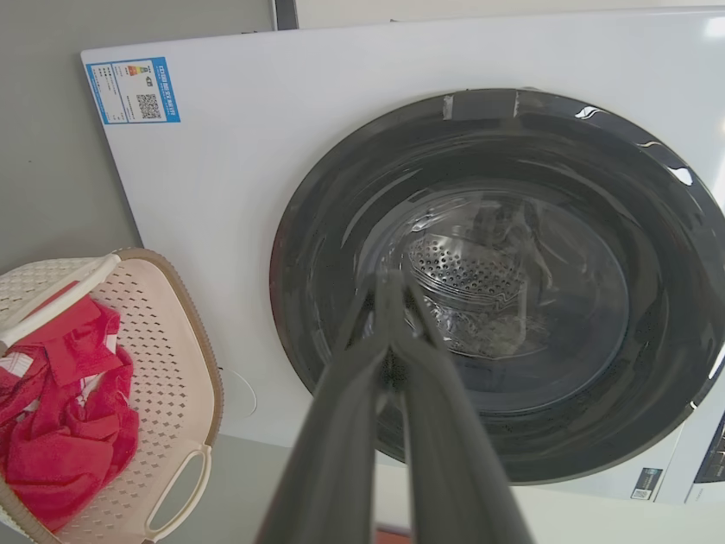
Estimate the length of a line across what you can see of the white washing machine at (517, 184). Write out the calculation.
Actual size ≈ 53.1 cm
Opposite edges: (514, 17), (525, 483)
Size in pixels = √((525 − 514)² + (483 − 17)²) = 466 px
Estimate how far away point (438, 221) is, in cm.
50.9
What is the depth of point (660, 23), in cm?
36.3
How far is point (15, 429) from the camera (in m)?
0.438
